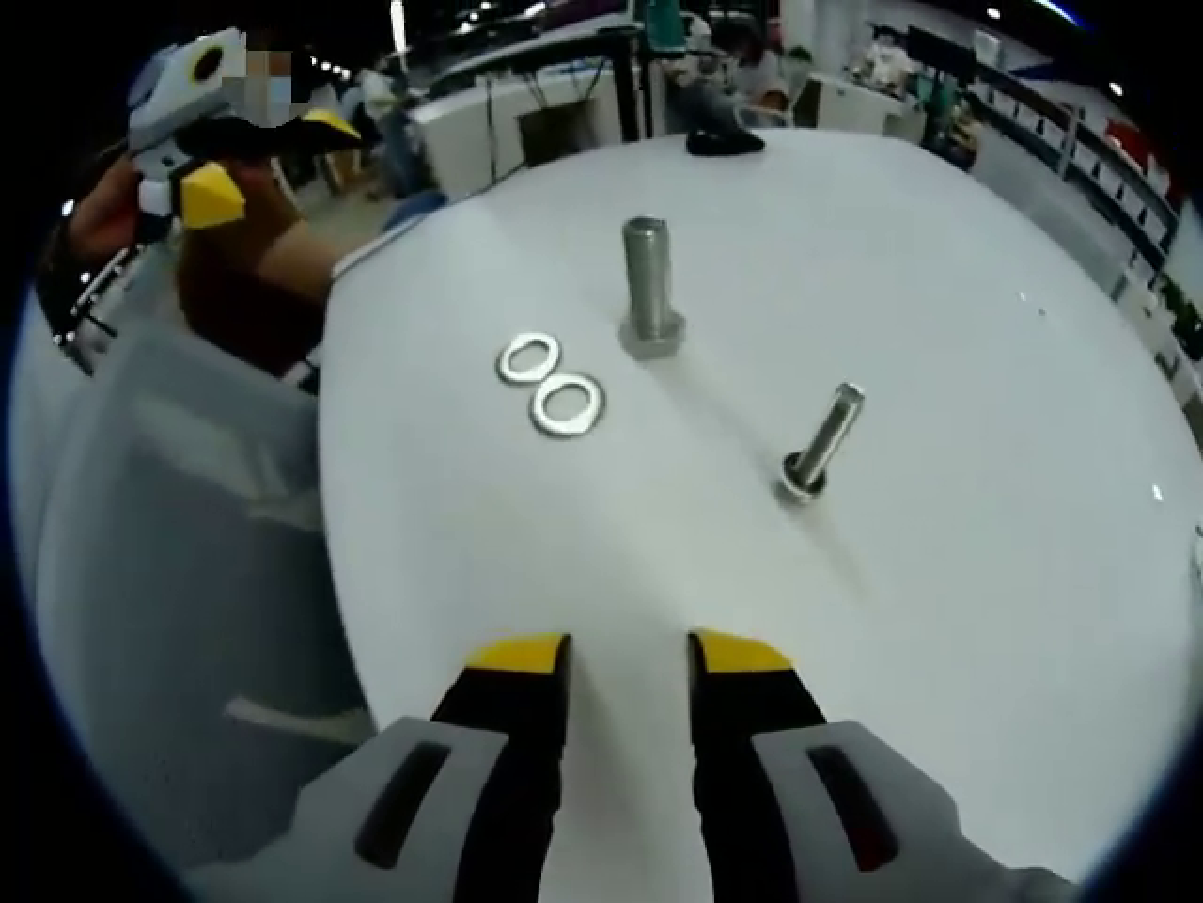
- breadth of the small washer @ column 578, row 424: 34 mm
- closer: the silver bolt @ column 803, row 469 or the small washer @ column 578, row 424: the silver bolt
